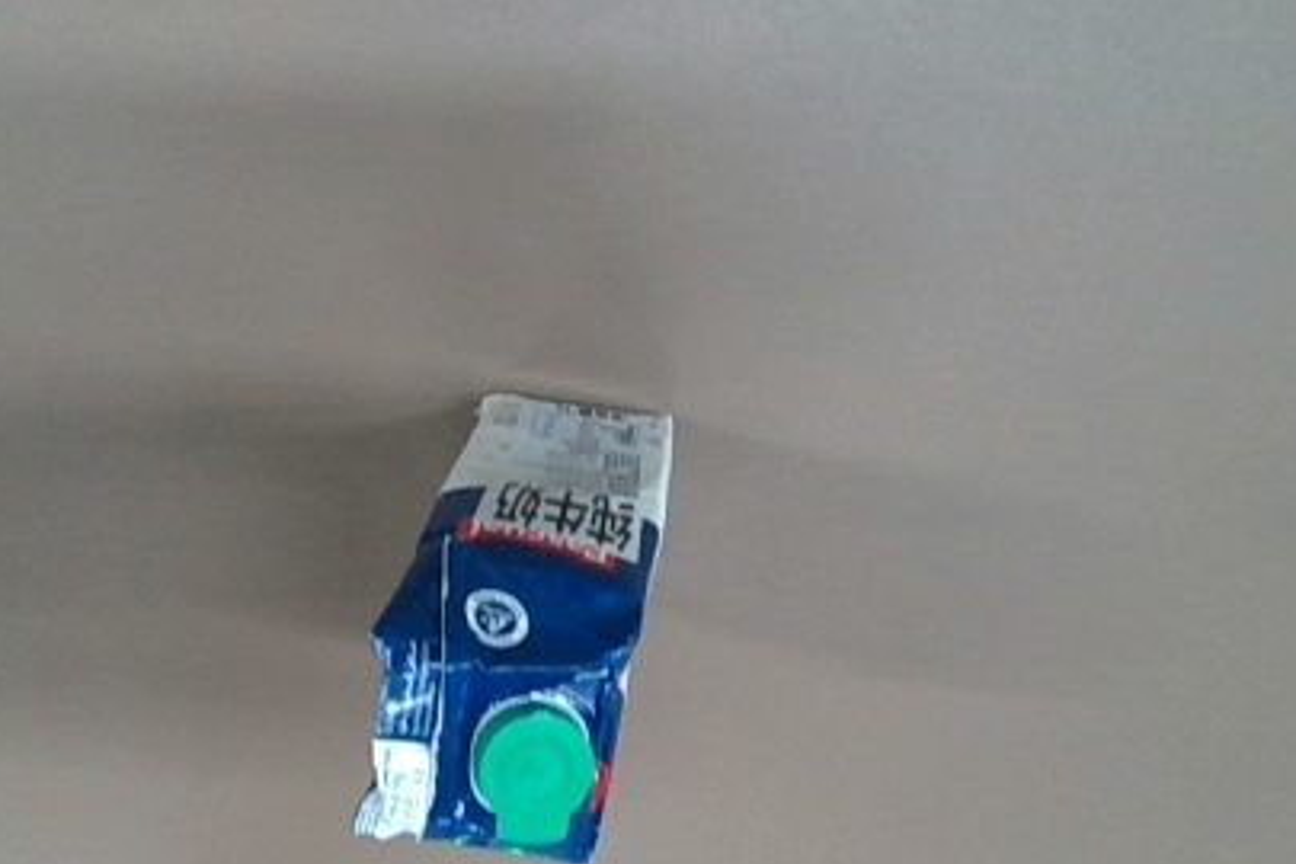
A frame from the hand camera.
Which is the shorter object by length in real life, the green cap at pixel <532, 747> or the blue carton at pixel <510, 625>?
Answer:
The green cap
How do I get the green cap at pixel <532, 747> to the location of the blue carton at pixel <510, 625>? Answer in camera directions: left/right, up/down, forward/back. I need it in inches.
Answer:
Left by 0.2 inches / up by 1.2 inches / forward by 0.4 inches
